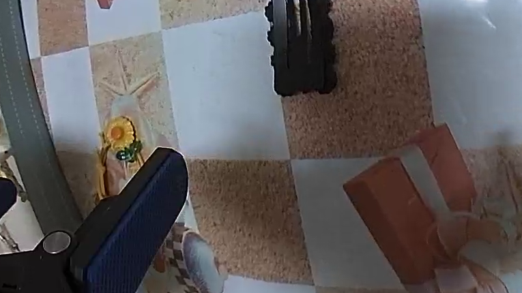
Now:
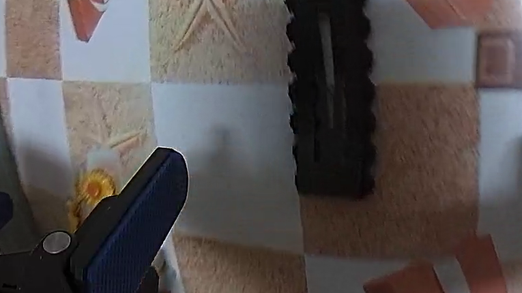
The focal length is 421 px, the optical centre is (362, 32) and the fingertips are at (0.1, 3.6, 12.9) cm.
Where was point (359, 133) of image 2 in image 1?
[321, 37]
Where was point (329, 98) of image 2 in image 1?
[297, 13]
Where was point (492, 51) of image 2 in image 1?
out of view
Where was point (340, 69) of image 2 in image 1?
out of view
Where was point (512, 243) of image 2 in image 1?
[468, 131]
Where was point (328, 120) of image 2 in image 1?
[297, 31]
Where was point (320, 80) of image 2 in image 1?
[288, 0]
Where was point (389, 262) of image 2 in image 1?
[362, 159]
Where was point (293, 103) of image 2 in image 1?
[269, 21]
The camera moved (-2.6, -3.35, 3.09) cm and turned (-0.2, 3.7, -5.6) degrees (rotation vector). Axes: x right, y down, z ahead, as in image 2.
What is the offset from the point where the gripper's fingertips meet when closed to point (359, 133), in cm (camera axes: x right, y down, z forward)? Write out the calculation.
Match in image 1: (321, 37)
Lens distortion: small
Corrected for the turn = (321, 37) rotated by (0.2, -3.7, 5.6) degrees = (293, 30)
Shift in y = 30 - 133 = -103 px
Pixels from centre = 30 - 32 = -2 px
Depth = (focal length * move down - pixels from centre * move ahead) / shift = (421 * (-3.35) - (-2) * 3.09) / (-103) = (-1410.35 - (-6.18)) / (-103) = -1404.17 / (-103) = 13.6 cm
Right of the camera = (x - centre x) * depth / focal length = (359 - 362) * 13.6 / 421 = -0.1 cm
Down from the camera = (y - centre y) * depth / focal length = (133 - 32) * 13.6 / 421 = 3.3 cm
Offset = (right, down, depth) - fingertips = (-0.1, 3.3, 13.6) - (0.1, 3.6, 12.9) = (-0.2, -0.3, 0.7) cm
Would the fingertips close on that exact spot? maybe
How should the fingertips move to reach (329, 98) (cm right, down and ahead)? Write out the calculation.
Match in image 1: (297, 13)
Lens distortion: small
Corrected for the turn = (297, 13) rotated by (0.2, -3.7, 5.6) degrees = (271, 4)
Shift in y = 4 - 98 = -94 px
Pixels from centre = 4 - 32 = -28 px
Depth = (focal length * move down - pixels from centre * move ahead) / shift = (421 * (-3.35) - (-28) * 3.09) / (-94) = (-1410.35 - (-86.52)) / (-94) = -1323.83 / (-94) = 14.1 cm
Right of the camera = (x - centre x) * depth / focal length = (329 - 362) * 14.1 / 421 = -1.1 cm
Down from the camera = (y - centre y) * depth / focal length = (98 - 32) * 14.1 / 421 = 2.2 cm
Offset = (right, down, depth) - fingertips = (-1.1, 2.2, 14.1) - (0.1, 3.6, 12.9) = (-1.2, -1.4, 1.2) cm
Would the fingertips close on that exact spot? maybe
